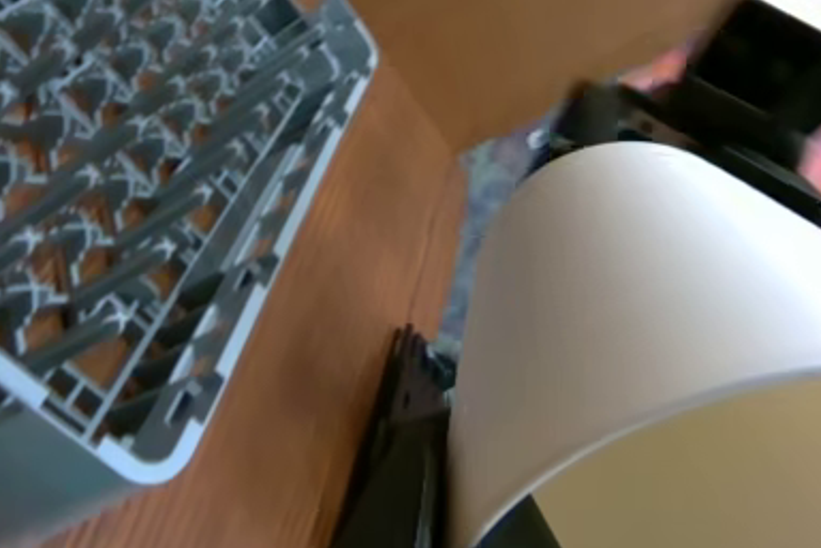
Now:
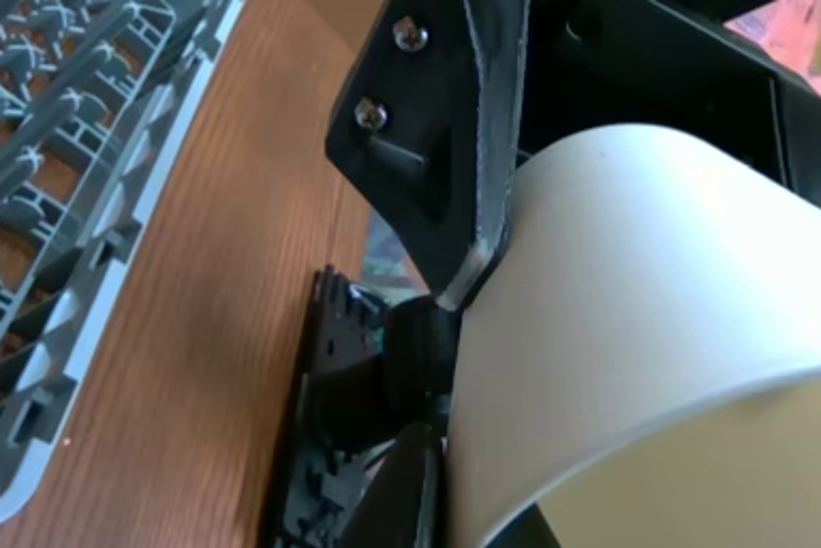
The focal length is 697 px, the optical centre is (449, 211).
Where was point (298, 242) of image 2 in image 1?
[384, 301]
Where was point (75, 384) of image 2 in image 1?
[222, 381]
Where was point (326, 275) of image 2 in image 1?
[406, 332]
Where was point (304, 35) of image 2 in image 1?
[405, 116]
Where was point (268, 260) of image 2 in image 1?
[358, 312]
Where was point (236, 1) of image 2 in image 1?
[362, 79]
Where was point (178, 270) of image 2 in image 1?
[285, 309]
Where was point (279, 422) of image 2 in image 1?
[354, 462]
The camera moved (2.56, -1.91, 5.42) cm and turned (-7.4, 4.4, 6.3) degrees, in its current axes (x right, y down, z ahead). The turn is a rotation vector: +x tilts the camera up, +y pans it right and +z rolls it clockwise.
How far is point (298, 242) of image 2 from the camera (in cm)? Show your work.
Match in image 1: (384, 301)
Lens distortion: small
Without the rotation = (384, 301) rotated by (7.4, -4.4, -6.3) degrees = (336, 221)
Shift in x = 336 - 298 = 38 px
Pixels from centre = 336 - 449 = -113 px
Depth = (focal length × move right - pixels from centre × move ahead) / shift = (697 × 2.56 - (-113) × 5.42) / 38 = (1784.32 - (-612.46)) / 38 = 2396.78 / 38 = 63.1 cm
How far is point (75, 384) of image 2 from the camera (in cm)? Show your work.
Match in image 1: (222, 381)
Lens distortion: small
Without the rotation = (222, 381) rotated by (7.4, -4.4, -6.3) degrees = (183, 318)
Shift in x = 183 - 75 = 108 px
Pixels from centre = 183 - 449 = -266 px
Depth = (focal length × move right - pixels from centre × move ahead) / shift = (697 × 2.56 - (-266) × 5.42) / 108 = (1784.32 - (-1441.72)) / 108 = 3226.04 / 108 = 29.9 cm
